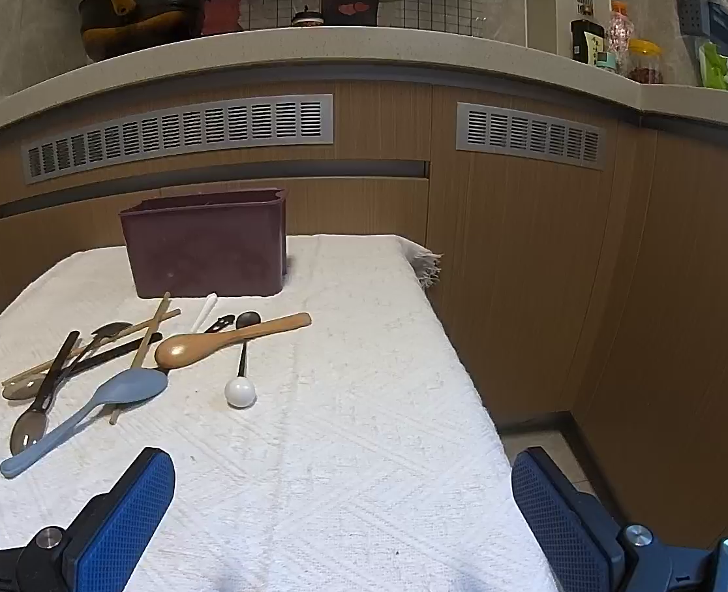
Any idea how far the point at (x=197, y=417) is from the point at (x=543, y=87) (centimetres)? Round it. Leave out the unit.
68
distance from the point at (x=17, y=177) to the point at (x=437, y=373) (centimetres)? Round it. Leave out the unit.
82
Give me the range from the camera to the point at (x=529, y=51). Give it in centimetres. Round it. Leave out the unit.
51
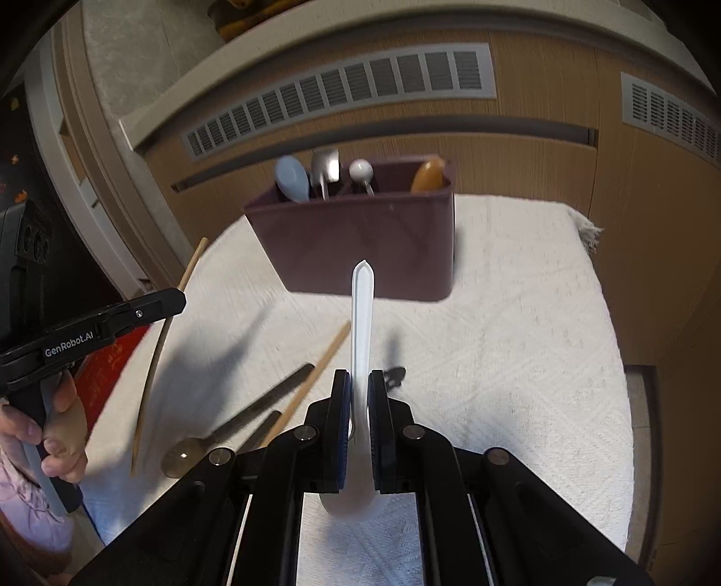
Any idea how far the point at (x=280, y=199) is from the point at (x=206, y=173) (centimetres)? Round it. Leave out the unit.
38
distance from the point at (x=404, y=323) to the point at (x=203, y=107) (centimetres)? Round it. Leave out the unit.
54
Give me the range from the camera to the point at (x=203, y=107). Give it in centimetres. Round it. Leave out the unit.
37
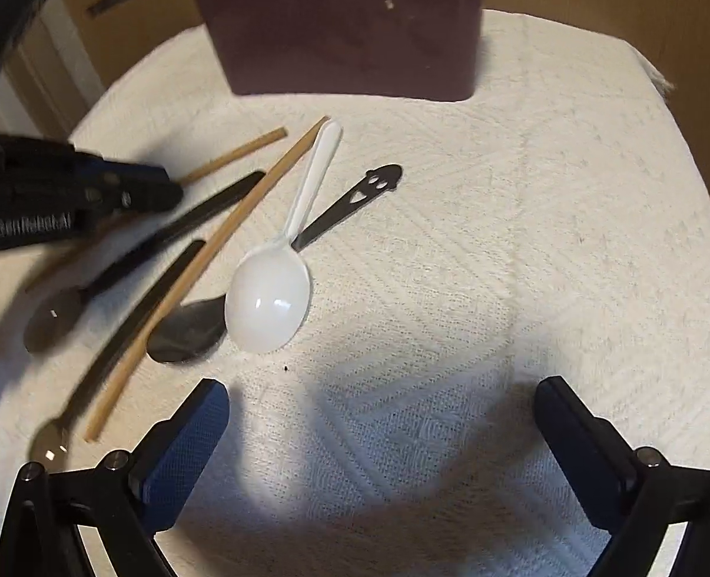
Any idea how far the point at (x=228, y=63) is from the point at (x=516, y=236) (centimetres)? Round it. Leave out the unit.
22
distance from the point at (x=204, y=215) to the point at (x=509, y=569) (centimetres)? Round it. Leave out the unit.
20
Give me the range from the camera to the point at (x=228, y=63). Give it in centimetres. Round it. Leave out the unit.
21
